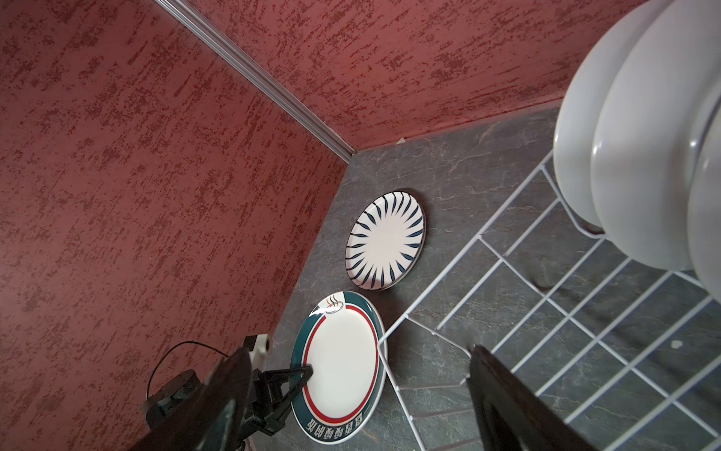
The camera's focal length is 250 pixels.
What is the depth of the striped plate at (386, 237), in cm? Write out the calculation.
True size ≈ 19.8 cm
Edges: (366, 289), (405, 192)
Size in pixels = sqrt((405 - 366)^2 + (289 - 192)^2) = 105 px
Distance = focal length * true size / size in pixels = 250 * 19.8 / 105 = 47.1 cm
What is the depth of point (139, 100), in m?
0.535
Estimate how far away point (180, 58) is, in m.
0.574
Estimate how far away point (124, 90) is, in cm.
52.1
